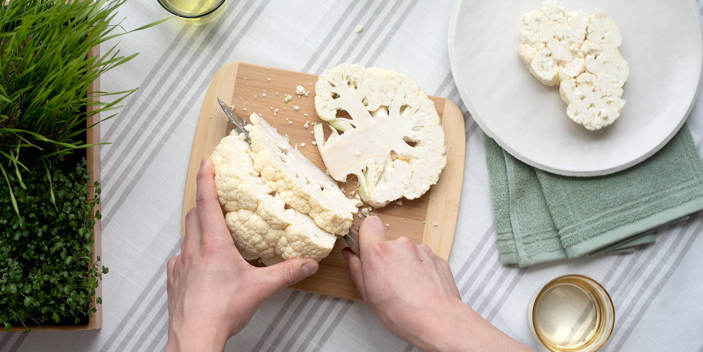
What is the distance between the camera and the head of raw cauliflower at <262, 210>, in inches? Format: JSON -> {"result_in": 23.1}
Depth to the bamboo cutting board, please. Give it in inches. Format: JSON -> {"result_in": 26.7}
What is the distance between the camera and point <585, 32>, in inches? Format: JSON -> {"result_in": 25.9}
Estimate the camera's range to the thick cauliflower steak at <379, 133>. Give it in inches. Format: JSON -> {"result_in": 26.0}
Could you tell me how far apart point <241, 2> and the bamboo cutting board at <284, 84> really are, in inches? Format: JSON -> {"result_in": 4.4}
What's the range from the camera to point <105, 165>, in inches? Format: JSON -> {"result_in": 27.3}
